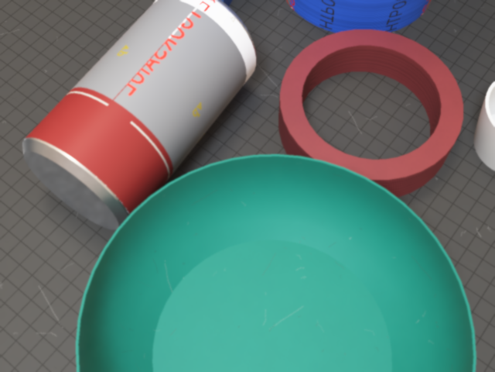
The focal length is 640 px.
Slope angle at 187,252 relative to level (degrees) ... 37°
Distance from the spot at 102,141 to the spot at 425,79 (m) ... 0.186 m
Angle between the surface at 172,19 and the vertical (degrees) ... 86°
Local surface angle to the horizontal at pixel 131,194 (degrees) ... 70°
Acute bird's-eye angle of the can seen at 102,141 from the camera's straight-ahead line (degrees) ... 33°
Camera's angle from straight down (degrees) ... 28°
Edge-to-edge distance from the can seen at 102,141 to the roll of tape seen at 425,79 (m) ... 0.017 m
